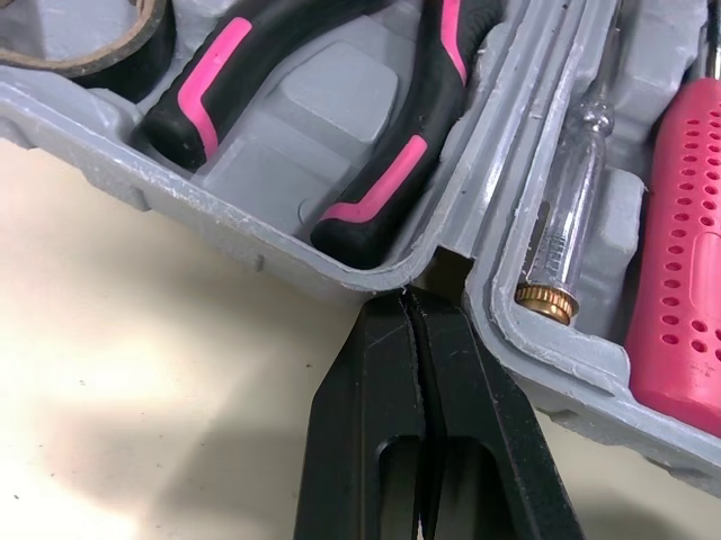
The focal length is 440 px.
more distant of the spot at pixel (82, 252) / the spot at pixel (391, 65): the spot at pixel (391, 65)
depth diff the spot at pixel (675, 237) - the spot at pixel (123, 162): 0.020m
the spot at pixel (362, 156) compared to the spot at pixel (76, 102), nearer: the spot at pixel (76, 102)
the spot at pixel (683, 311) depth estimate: 0.091m
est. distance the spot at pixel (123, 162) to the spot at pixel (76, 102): 0.019m
